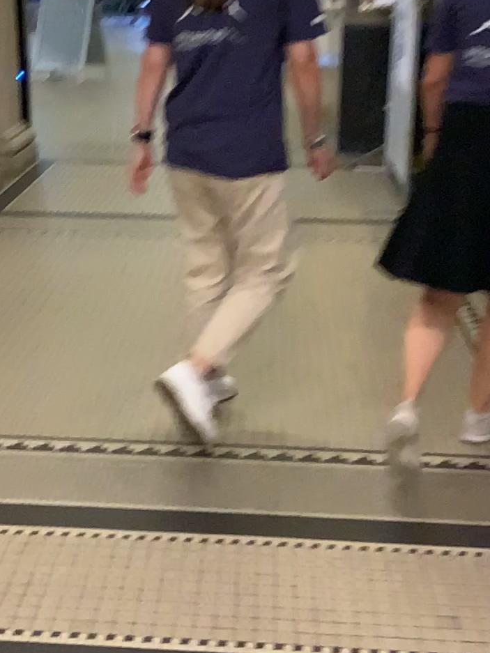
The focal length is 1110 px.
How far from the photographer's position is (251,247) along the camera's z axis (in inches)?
130

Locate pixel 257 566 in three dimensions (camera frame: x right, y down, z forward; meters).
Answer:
(0.03, 0.57, 2.66)

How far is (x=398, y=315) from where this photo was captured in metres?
4.38

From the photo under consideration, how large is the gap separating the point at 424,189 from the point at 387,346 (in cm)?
112

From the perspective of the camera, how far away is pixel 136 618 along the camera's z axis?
2433mm

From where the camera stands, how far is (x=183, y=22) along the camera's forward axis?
3.07 meters

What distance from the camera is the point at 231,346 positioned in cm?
400

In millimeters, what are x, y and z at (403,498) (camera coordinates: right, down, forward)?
(418, 452, 2985)

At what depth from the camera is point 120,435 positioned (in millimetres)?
3303

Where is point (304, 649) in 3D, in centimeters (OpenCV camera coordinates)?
(12, 67, 234)

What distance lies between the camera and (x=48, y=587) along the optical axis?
2.54m

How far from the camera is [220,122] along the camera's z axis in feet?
10.1

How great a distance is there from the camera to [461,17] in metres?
2.93
